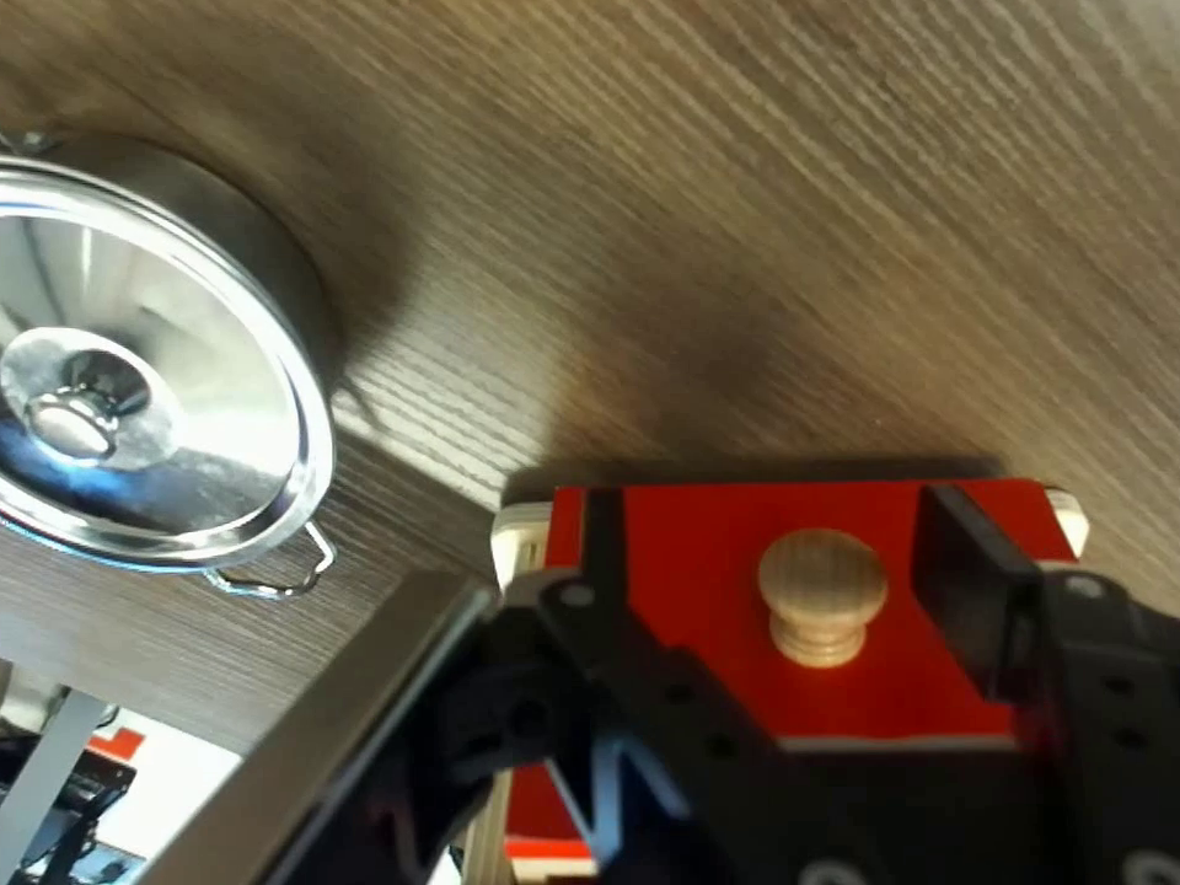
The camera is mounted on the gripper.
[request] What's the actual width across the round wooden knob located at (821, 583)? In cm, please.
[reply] Roughly 2.4 cm.
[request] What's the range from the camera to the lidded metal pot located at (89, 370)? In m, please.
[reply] Roughly 0.183 m.
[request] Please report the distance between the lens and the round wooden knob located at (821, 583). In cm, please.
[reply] Roughly 17.8 cm.
